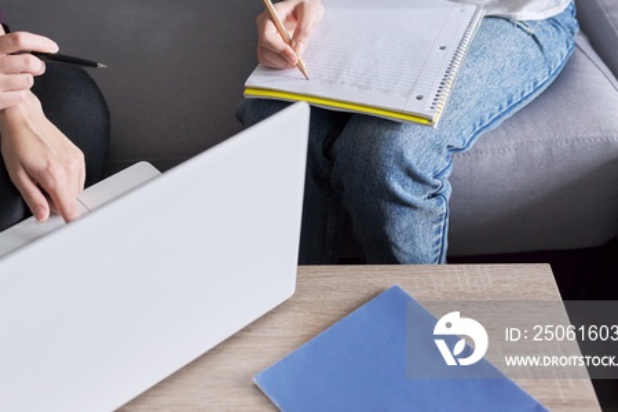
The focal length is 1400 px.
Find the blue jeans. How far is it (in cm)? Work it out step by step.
Pixel: (413, 153)
Edge pixels: (300, 241), (576, 18)
Apparent size = √((576 - 300)² + (241 - 18)²) = 355 px
Actual size ≈ 35.6 cm
Distance from the camera = focal length × actual size / apparent size = 1400 × 35.6 / 355 = 140.4 cm
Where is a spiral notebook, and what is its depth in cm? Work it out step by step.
Pixel: (377, 54)
Edge pixels: (245, 84), (474, 35)
Apparent size = √((474 - 245)² + (84 - 35)²) = 234 px
Actual size ≈ 23.3 cm
Distance from the camera = focal length × actual size / apparent size = 1400 × 23.3 / 234 = 139.4 cm
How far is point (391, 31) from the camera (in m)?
1.436
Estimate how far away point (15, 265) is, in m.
0.980
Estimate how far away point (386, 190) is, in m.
1.369
